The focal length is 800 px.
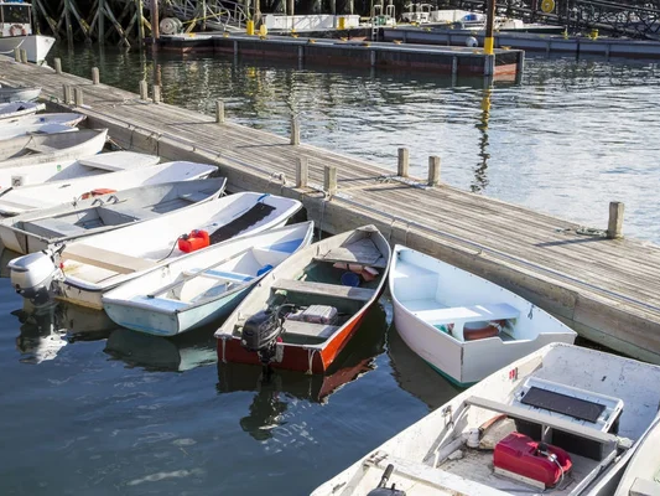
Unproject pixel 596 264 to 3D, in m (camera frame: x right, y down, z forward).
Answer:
(3.71, 0.23, 11.19)

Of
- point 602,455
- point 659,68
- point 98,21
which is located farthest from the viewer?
point 98,21

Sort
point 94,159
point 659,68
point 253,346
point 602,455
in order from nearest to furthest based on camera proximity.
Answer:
point 602,455 < point 253,346 < point 94,159 < point 659,68

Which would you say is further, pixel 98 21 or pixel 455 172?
pixel 98 21

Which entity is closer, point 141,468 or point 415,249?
point 141,468

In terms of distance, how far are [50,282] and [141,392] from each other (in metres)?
2.32

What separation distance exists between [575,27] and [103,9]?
32.9 m

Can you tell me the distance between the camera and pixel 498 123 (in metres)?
27.5

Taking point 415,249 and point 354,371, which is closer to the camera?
point 354,371

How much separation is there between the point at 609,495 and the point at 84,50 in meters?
49.3

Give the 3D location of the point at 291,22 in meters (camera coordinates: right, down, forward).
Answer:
(-2.67, -15.63, 55.93)

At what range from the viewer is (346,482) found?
6187 millimetres

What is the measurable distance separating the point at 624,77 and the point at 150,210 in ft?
108

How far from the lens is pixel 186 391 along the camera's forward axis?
9.44 m

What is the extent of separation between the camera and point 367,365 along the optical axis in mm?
10246

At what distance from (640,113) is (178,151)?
62.3ft

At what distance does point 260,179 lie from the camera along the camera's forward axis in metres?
15.8

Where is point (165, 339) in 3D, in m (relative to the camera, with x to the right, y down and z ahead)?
(-2.18, 1.20, 10.66)

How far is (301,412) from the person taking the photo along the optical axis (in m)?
8.99

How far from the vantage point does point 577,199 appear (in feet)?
59.6

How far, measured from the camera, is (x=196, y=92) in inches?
1352

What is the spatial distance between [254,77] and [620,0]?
45878mm

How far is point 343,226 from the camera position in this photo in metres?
13.8
